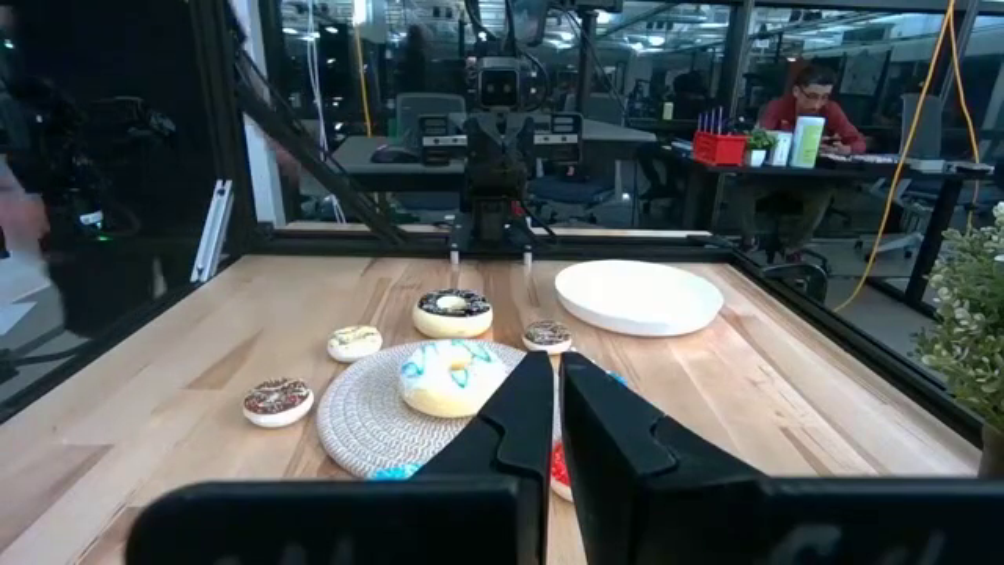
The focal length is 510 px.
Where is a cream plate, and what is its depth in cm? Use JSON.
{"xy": [632, 297], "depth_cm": 59.0}
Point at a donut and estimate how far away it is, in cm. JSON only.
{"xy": [451, 314], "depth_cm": 50.9}
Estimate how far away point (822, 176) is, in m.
2.26
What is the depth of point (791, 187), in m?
2.52
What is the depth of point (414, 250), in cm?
75.7
